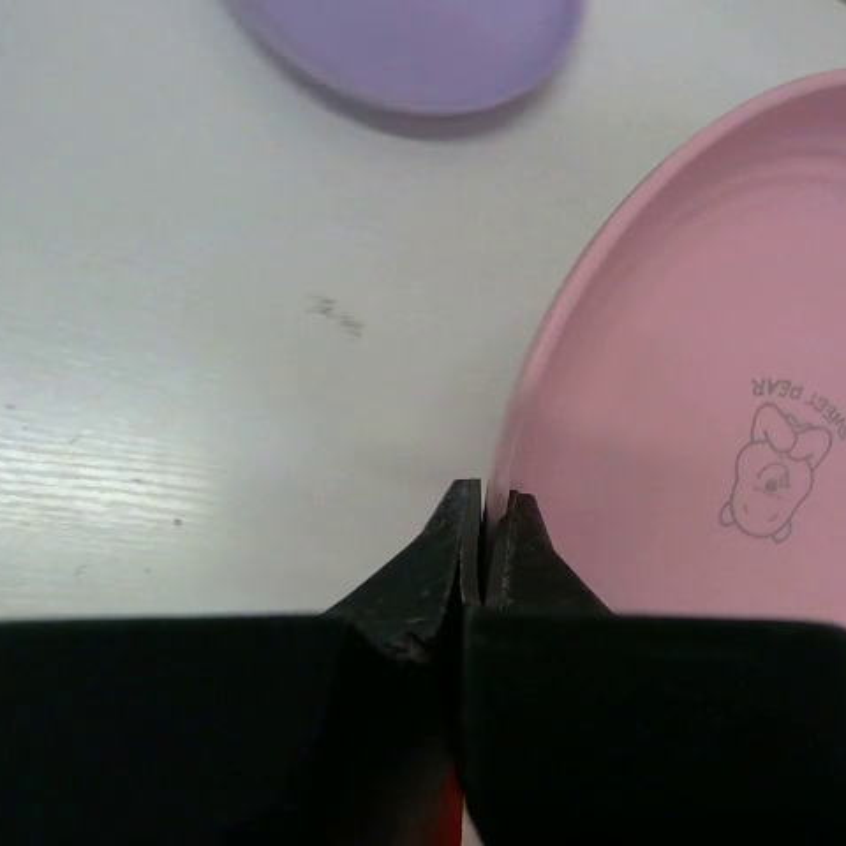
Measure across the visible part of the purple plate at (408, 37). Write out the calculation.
Actual size ≈ 15.0 cm
Edge pixels: (279, 59), (564, 59)
Apparent size = 564 − 279 = 285 px
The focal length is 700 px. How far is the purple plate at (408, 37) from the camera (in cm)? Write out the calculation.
Distance from the camera = focal length × actual size / apparent size = 700 × 15.0 / 285 = 36.8 cm
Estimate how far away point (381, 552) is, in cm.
32.9
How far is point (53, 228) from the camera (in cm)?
29.1
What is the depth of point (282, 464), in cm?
31.6
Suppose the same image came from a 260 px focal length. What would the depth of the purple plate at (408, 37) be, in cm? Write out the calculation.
Distance from the camera = focal length × actual size / apparent size = 260 × 15.0 / 285 = 13.7 cm
